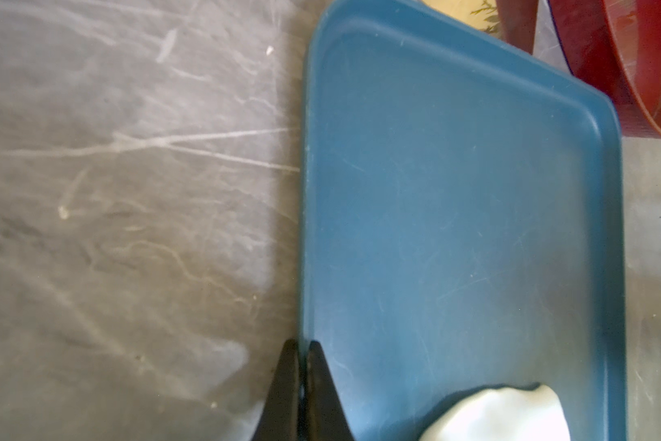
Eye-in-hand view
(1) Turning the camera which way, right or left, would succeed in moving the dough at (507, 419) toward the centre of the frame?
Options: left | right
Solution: right
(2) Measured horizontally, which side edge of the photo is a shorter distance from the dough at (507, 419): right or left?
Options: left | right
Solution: right
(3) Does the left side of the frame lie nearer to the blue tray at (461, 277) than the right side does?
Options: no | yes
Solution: no
